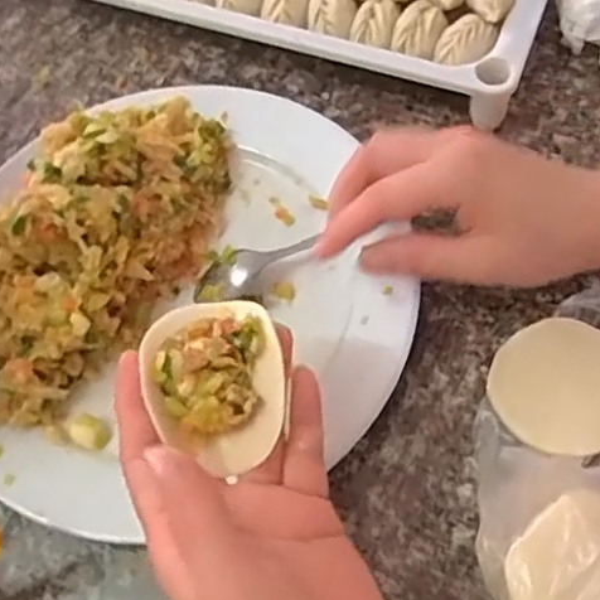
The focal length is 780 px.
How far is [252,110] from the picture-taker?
1.488 feet

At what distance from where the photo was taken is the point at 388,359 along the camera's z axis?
0.380 metres

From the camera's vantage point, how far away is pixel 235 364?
0.307 m

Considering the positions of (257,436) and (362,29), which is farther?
(362,29)

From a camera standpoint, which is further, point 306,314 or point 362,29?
point 362,29

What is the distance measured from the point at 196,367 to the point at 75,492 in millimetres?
117

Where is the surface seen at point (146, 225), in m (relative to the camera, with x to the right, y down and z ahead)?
(-0.077, -0.038, 0.406)

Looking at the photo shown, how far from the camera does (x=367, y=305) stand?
1.307ft

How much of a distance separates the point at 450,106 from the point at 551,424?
0.197 meters

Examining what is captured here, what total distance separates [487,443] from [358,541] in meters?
0.077

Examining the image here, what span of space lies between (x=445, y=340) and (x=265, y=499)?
144 mm

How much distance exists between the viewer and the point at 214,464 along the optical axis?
0.309 metres

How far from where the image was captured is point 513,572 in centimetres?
30.1

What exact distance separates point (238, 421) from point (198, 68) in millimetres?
281

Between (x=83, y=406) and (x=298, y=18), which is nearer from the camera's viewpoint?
(x=83, y=406)

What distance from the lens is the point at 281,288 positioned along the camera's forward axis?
1.365 ft

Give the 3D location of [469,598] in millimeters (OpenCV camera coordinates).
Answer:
(77, 136, 354)

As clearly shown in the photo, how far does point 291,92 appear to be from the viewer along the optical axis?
48.5cm

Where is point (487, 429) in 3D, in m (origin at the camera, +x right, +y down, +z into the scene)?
(0.093, 0.064, 0.383)

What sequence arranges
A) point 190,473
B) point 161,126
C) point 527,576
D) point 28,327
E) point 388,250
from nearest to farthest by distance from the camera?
point 190,473 < point 527,576 < point 388,250 < point 28,327 < point 161,126

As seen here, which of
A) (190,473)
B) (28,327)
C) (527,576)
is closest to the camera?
(190,473)

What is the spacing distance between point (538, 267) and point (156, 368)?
0.546 feet

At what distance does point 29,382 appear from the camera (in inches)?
15.11
